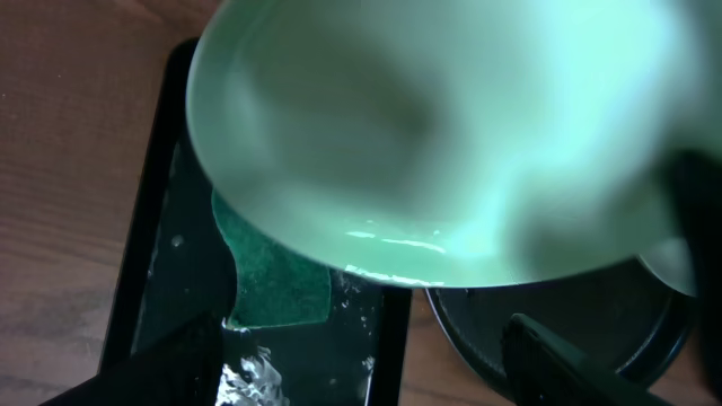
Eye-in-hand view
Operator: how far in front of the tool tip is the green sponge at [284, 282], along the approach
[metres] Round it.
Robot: About 0.14 m.
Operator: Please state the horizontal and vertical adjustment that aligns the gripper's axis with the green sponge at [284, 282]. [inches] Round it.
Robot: Left: 2 in, then down: 4 in.
